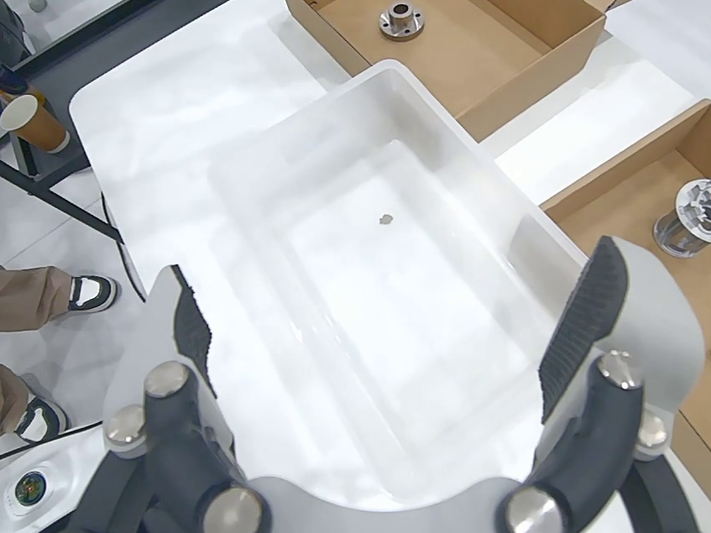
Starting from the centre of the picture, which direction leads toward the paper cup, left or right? left
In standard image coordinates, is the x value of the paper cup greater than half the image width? no
